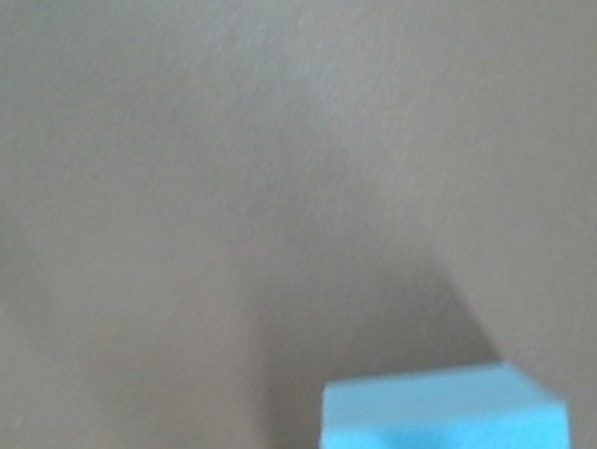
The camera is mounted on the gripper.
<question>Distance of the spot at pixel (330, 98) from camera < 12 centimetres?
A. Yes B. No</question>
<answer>B</answer>
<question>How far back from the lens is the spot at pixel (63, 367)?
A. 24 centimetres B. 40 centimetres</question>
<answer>A</answer>
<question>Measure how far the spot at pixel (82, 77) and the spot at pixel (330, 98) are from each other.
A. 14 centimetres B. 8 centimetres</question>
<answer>B</answer>
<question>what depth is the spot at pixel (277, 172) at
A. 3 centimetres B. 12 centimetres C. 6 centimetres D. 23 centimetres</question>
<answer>D</answer>
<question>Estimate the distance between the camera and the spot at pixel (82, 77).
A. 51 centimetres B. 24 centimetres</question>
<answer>B</answer>
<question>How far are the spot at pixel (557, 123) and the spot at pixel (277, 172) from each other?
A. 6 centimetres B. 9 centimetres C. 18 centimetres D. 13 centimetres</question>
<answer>B</answer>
